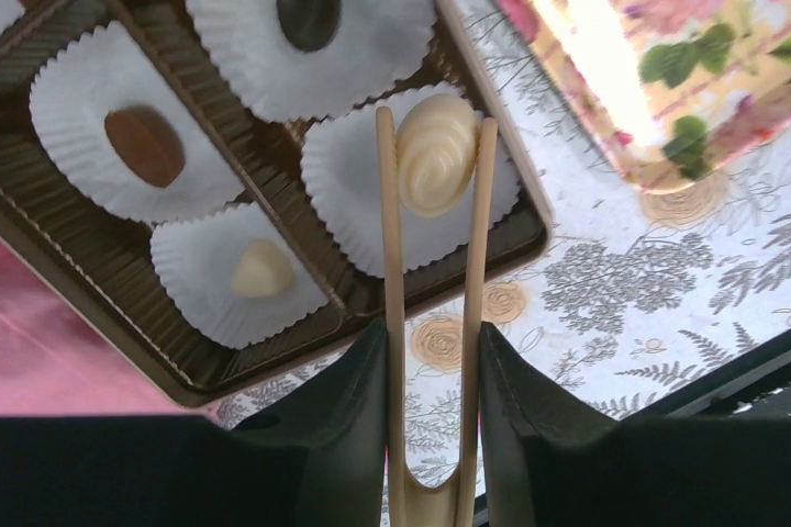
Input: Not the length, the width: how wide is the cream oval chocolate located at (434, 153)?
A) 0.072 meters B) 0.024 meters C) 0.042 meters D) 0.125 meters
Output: B)
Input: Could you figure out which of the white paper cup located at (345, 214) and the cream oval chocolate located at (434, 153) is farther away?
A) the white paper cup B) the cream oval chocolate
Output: A)
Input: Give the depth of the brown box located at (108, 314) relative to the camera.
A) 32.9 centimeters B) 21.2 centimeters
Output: B)
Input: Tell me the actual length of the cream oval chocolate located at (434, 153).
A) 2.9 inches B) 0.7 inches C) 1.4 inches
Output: C)
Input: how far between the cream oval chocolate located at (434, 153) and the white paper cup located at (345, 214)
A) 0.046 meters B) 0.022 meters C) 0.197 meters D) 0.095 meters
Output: D)
